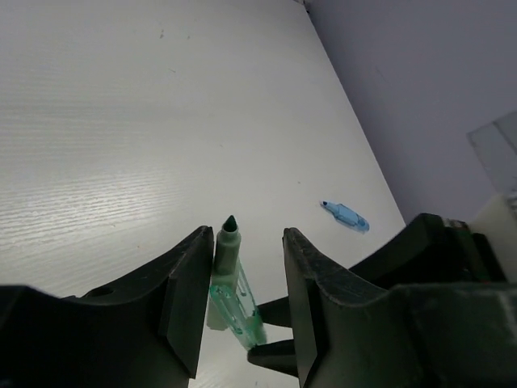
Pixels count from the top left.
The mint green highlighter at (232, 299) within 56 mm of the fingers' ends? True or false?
true

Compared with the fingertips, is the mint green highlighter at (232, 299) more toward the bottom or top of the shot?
bottom

